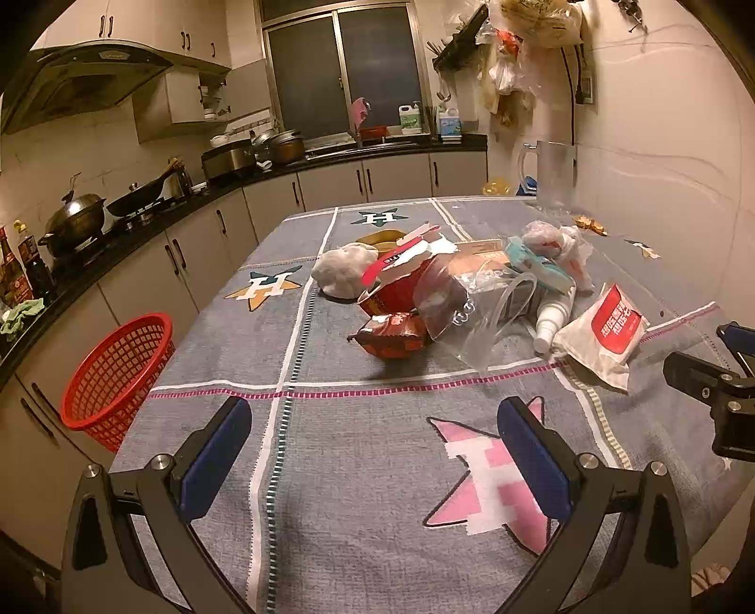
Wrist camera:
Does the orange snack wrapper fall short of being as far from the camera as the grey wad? Yes
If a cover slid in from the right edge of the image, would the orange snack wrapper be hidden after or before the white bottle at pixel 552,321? After
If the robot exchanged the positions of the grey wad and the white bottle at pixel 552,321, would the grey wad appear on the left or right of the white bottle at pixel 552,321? Right
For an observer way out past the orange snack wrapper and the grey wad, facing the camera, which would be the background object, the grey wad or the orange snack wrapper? The orange snack wrapper
